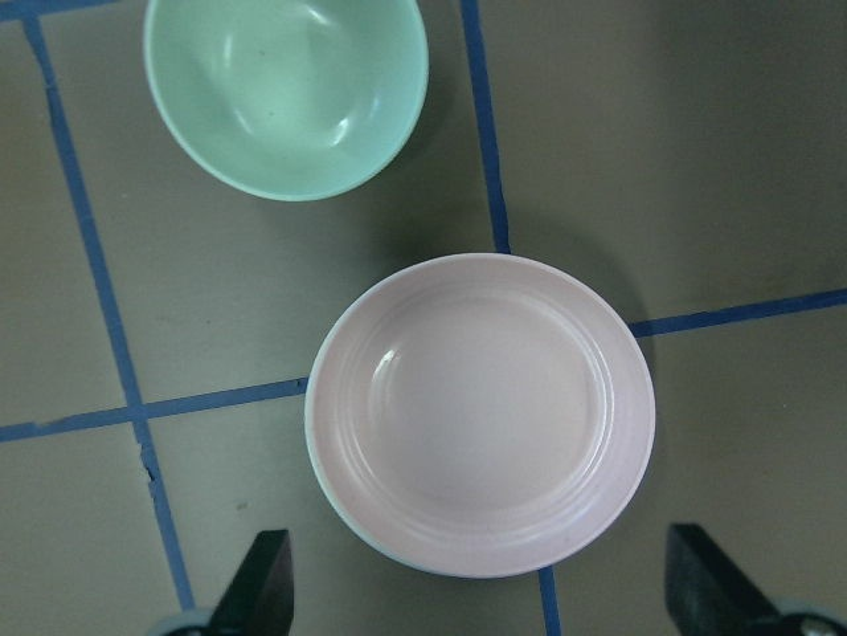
remaining fingertip advance to the cream plate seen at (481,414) (millimetres) = 227
the cream plate left/right of gripper = right
